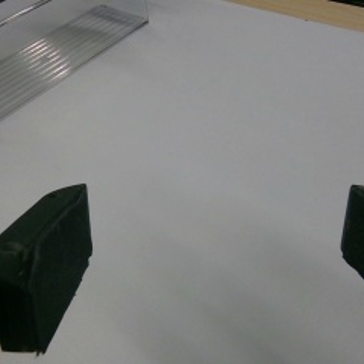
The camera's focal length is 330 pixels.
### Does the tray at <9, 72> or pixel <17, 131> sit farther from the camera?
the tray at <9, 72>

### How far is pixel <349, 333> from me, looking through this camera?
around 16.7 cm

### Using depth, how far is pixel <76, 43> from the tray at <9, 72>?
around 8.0 cm

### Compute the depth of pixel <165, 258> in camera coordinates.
around 20.5 cm

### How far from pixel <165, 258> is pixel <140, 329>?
around 4.3 cm

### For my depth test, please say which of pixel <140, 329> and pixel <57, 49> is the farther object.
pixel <57, 49>

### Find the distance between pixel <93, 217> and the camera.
around 23.0 cm

